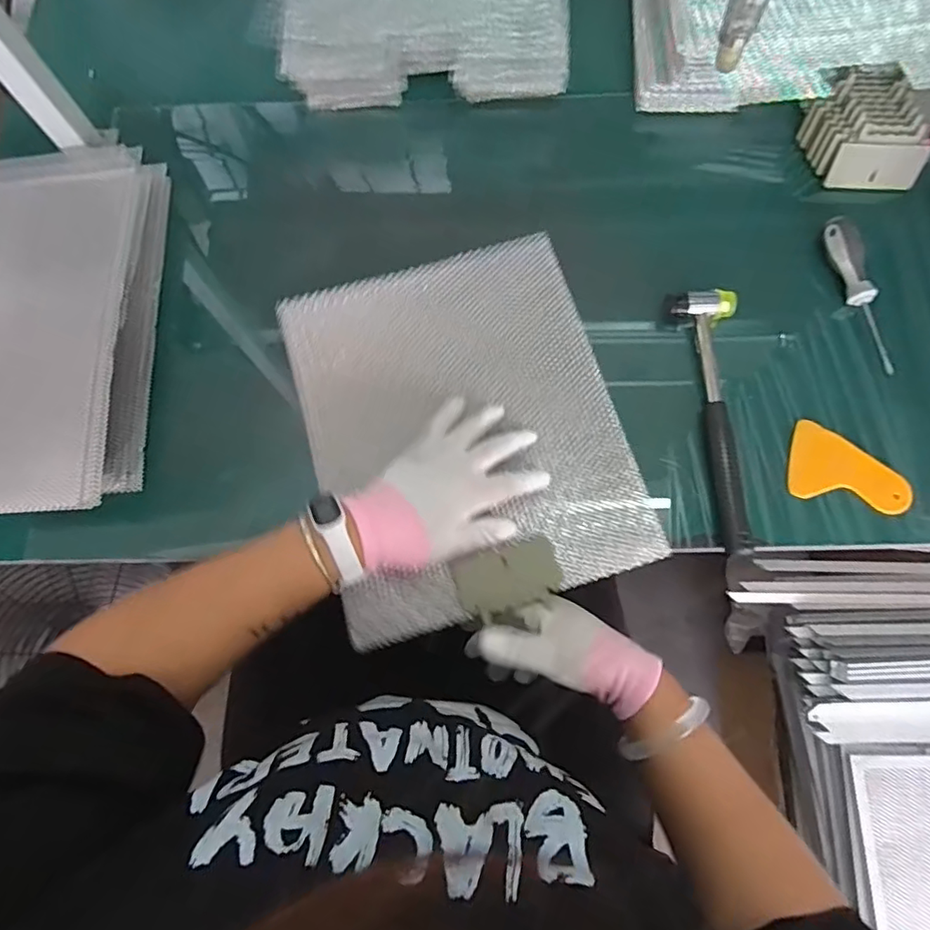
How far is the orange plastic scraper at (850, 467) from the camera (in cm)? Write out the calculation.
Edges: (786, 465), (912, 489)
Actual span ≈ 11.3 cm
Apparent span = √((912 − 786)² + (489 − 465)²) = 128 px
Focal length ≈ 540 px
Distance from the camera = focal length × actual span / apparent span = 540 × 11.3 / 128 = 47.7 cm
